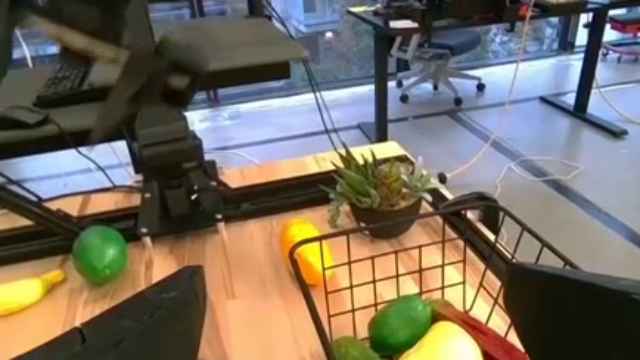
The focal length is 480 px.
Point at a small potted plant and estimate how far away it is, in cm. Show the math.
Position in the image: (381, 186)
Edge pixels: (335, 185), (419, 206)
Span in pixels = sqrt((419 - 335)^2 + (206 - 185)^2) = 87 px
True span ≈ 11.3 cm
Depth = focal length * true span / span in pixels = 480 * 11.3 / 87 = 62.3 cm
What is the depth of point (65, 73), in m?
1.202
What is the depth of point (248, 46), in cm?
112.0
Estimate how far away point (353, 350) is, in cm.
44.2
